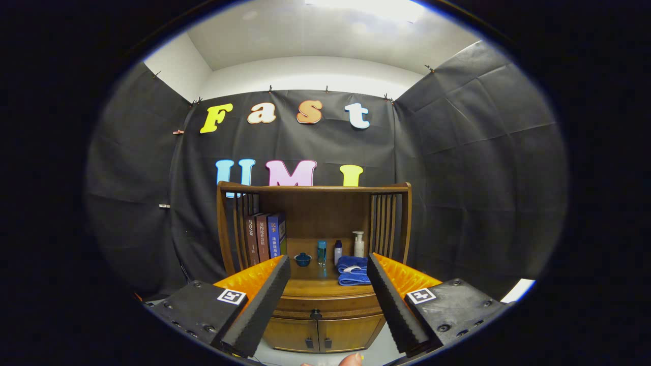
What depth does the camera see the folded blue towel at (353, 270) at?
48.8 centimetres

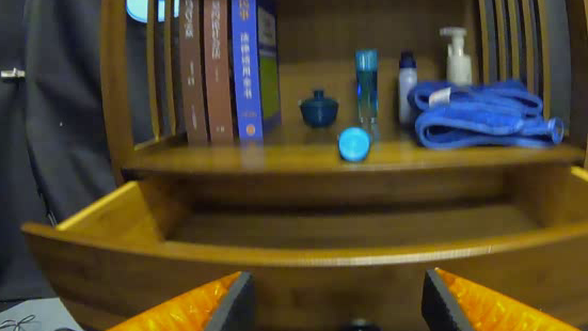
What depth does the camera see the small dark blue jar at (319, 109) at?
55.0 centimetres

